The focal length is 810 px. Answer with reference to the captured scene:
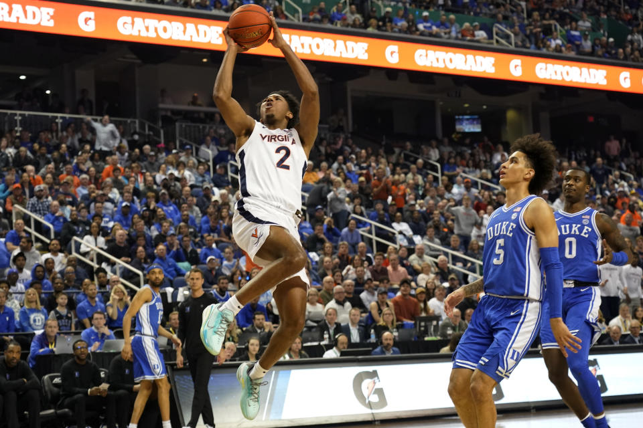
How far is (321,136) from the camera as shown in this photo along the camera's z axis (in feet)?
79.5

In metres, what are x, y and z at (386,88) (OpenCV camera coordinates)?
(2.37, -4.56, 29.53)

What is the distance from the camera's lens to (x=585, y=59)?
83.6 feet

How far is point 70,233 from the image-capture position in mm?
14641

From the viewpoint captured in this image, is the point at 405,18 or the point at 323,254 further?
the point at 405,18

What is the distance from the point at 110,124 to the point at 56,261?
667 cm

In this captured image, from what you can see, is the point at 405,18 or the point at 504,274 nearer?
the point at 504,274

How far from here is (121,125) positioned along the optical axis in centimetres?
2100

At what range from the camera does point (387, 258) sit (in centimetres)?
1645

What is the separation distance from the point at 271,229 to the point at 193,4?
15706mm

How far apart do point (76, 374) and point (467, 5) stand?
20.0 m

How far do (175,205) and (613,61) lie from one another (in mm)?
16350

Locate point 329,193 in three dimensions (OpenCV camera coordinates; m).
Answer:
(0.17, -0.45, 17.95)

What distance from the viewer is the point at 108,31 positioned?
60.5ft

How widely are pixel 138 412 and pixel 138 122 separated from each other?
14091 millimetres

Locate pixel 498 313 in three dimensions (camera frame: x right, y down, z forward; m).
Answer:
(1.17, 0.66, 5.37)

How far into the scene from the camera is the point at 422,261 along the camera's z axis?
54.6 feet

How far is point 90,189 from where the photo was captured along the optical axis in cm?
1585

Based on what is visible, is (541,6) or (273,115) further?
(541,6)

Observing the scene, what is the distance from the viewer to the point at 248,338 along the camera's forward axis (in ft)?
38.9

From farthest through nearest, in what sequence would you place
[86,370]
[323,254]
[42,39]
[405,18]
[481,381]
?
[405,18] > [42,39] > [323,254] > [86,370] > [481,381]

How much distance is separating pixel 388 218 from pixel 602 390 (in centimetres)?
769

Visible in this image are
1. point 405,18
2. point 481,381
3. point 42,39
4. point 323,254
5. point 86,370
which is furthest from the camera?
point 405,18
